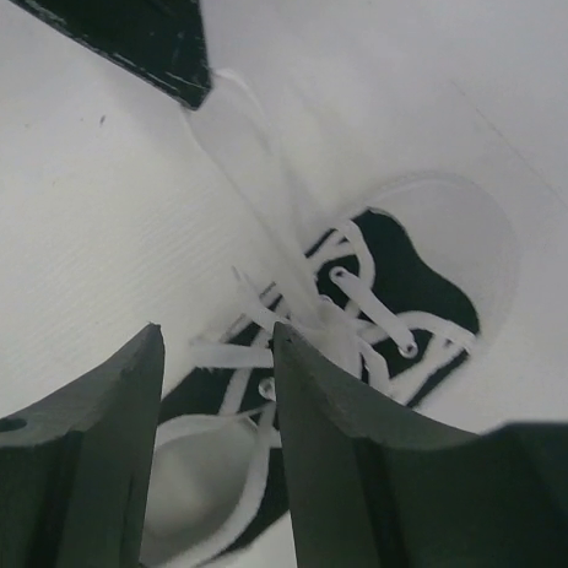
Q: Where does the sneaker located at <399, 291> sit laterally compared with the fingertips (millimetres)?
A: right 79 mm
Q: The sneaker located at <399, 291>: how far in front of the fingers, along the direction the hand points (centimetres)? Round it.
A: ~5 cm
